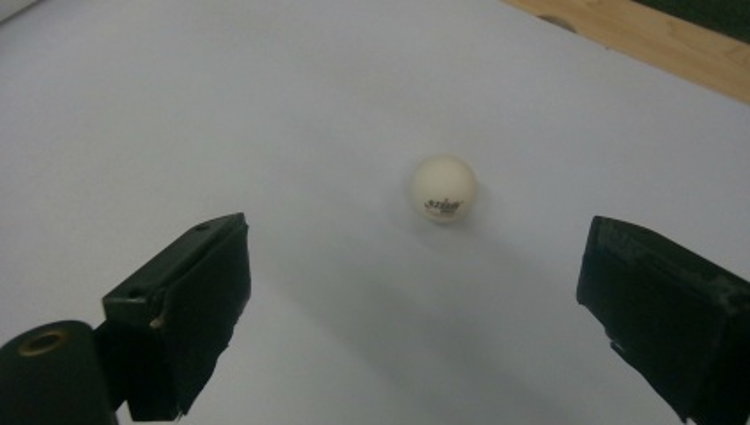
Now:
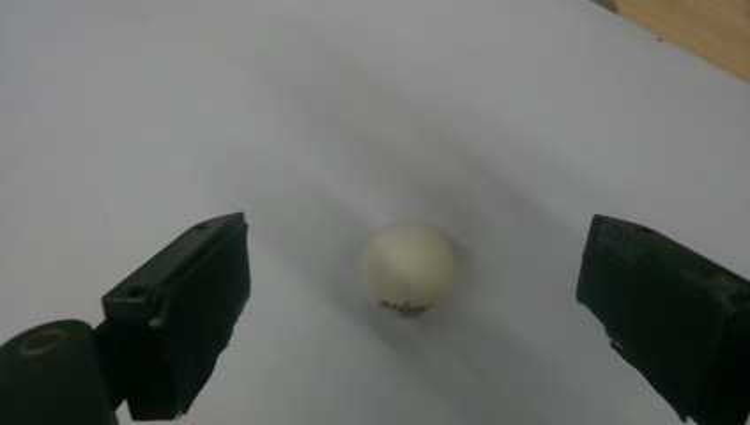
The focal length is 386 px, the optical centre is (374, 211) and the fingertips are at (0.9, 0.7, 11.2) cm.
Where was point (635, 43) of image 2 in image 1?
[590, 51]
